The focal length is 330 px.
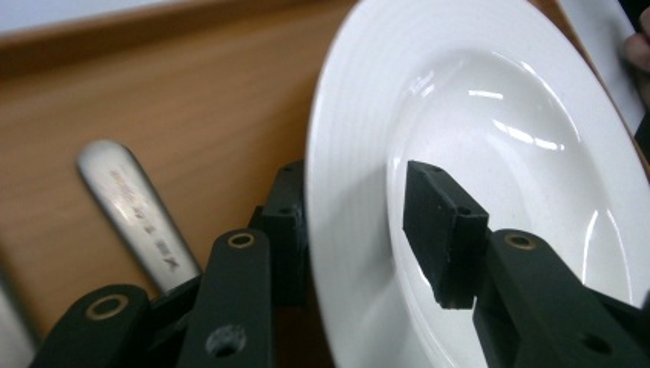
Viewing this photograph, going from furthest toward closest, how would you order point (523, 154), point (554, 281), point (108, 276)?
point (523, 154) > point (108, 276) > point (554, 281)

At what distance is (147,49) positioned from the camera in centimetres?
10.0

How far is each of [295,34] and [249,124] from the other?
4.6 centimetres

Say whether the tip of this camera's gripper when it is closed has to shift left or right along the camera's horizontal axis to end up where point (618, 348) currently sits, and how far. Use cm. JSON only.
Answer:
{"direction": "right", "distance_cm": 3.1}

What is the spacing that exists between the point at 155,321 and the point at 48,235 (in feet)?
0.129

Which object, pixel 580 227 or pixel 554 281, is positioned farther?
pixel 580 227

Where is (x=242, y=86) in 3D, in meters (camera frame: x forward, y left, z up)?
(0.114, 0.028, 0.033)

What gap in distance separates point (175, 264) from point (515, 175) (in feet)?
0.547

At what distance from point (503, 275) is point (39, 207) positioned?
0.344ft

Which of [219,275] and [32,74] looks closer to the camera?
[219,275]

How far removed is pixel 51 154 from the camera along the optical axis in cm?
8.2

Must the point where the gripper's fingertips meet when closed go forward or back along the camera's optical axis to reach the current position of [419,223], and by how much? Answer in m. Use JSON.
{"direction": "back", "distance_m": 0.022}

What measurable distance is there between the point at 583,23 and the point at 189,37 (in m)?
0.363

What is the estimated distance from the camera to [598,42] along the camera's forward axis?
31.4 centimetres

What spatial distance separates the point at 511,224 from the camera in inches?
6.49

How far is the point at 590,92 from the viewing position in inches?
7.39

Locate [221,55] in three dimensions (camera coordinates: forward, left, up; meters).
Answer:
(0.112, 0.035, 0.043)

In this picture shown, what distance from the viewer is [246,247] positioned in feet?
0.227

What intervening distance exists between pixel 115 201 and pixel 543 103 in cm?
19.7

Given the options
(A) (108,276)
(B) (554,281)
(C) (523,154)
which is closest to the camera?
(B) (554,281)

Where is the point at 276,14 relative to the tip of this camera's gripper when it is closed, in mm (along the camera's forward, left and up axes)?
(15, 29, 72)

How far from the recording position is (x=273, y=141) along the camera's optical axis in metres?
0.114

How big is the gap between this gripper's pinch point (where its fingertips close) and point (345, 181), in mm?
27

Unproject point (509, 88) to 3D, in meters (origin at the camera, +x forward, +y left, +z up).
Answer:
(0.168, -0.095, 0.048)

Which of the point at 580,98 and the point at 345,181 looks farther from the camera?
the point at 580,98

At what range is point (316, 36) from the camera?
0.136m

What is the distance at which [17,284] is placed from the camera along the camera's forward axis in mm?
73
